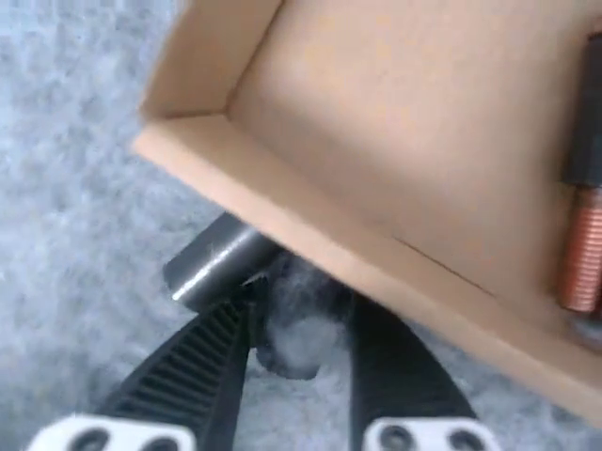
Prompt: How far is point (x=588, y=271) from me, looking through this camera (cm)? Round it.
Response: 12 centimetres

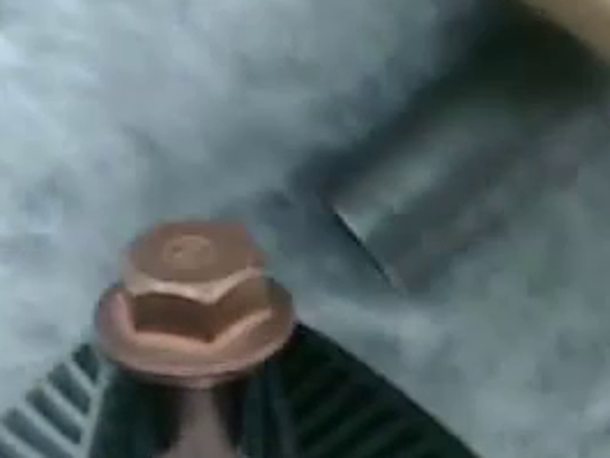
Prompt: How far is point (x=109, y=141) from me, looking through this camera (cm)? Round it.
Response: 13 centimetres

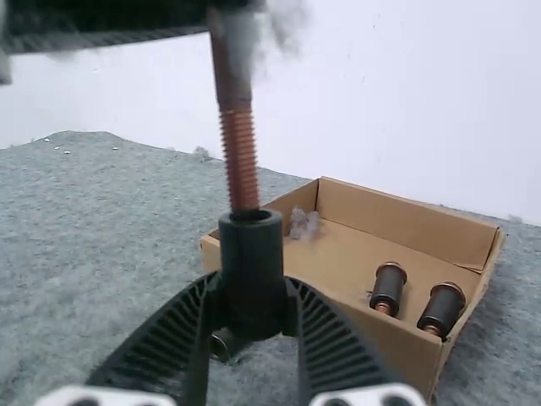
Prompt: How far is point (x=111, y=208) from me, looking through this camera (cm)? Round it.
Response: 39 centimetres

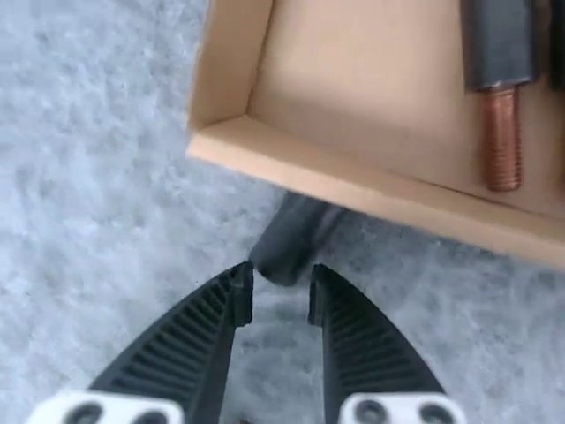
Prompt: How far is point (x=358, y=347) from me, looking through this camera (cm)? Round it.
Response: 9 centimetres

